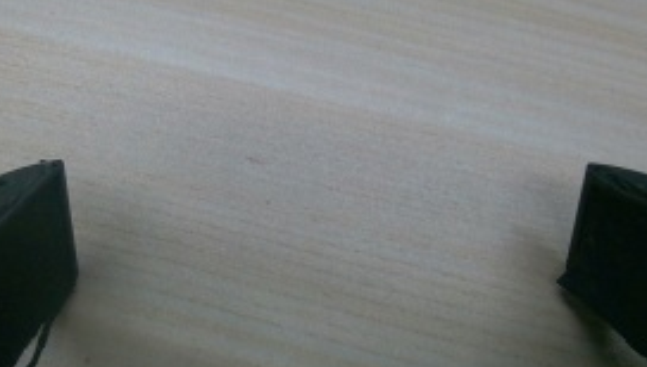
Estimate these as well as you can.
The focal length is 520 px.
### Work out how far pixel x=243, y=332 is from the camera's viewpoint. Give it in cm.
9.3 cm

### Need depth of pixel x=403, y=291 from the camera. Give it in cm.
9.9 cm

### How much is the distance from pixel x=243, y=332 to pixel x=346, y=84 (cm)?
5.7 cm

